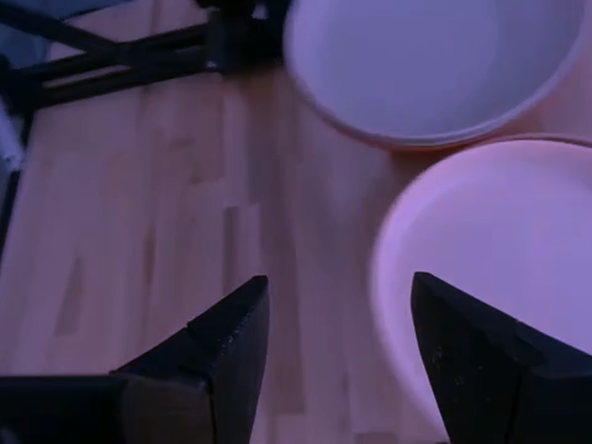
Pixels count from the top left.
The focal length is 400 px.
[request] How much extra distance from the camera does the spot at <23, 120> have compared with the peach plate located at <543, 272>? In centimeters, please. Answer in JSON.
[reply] {"value_cm": 39.6}
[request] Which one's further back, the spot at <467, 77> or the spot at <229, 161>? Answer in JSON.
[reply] {"value": "spot at <229, 161>"}
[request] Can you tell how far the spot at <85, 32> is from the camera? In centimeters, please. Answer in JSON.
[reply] {"value_cm": 52.2}
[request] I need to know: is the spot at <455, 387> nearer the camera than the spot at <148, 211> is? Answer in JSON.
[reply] {"value": true}
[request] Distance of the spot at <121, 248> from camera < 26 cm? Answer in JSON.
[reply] {"value": false}
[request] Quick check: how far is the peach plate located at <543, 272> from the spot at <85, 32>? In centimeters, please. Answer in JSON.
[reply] {"value_cm": 57.9}
